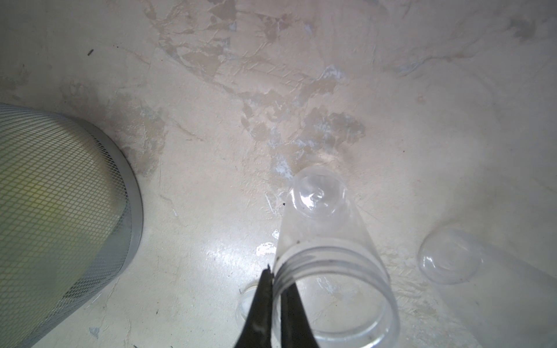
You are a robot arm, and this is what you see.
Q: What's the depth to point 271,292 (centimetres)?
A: Its depth is about 8.2 cm.
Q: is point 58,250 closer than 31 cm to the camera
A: yes
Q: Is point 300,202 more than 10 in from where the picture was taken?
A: no
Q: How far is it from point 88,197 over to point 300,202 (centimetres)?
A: Just about 20.1 cm.
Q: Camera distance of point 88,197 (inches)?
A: Around 7.1 in.
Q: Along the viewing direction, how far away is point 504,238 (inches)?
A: 7.6 in or so.
